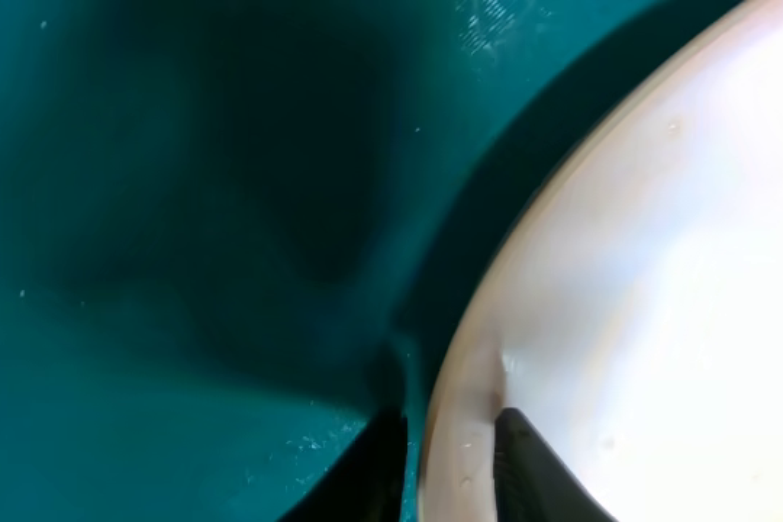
From the hand camera, give the tray at pixel (608,305)'s vertical offset from the gripper centerline. Report lengths in m. A rough figure will do.
Up: 0.02 meters
Compute the left/right, up/down and forward/back components of the move to the plate at pixel (709,290), in the hand frame. Report lengths in m. A rough figure will do.
Right: 0.06 meters / up: 0.02 meters / forward: 0.02 meters
I need to center on the tray at pixel (608,305). Shift left or right?
Right
Depth reading at the tray at pixel (608,305) in m? A rough figure will do.
Roughly 0.10 meters
